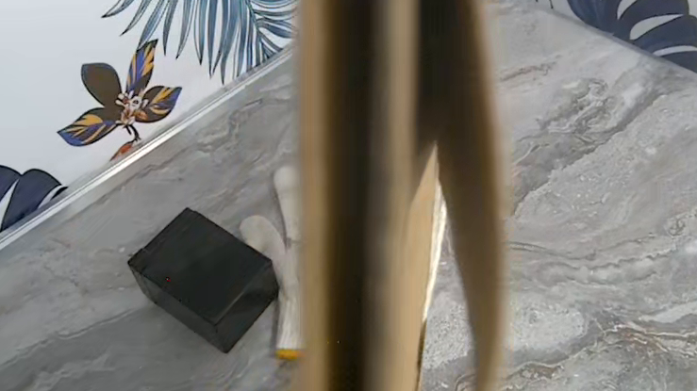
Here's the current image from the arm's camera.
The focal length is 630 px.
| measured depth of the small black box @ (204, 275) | 51.3 cm |
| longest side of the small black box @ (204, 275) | 11.1 cm |
